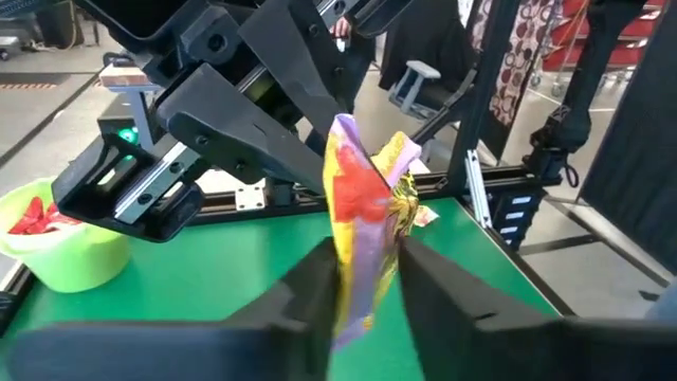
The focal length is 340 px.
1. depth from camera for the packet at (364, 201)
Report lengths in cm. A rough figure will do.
9 cm
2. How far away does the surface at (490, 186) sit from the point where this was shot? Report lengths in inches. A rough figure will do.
29 in
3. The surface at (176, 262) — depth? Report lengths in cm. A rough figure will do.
53 cm
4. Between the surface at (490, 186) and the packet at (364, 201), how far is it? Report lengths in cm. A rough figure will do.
71 cm
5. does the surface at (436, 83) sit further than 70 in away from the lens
yes
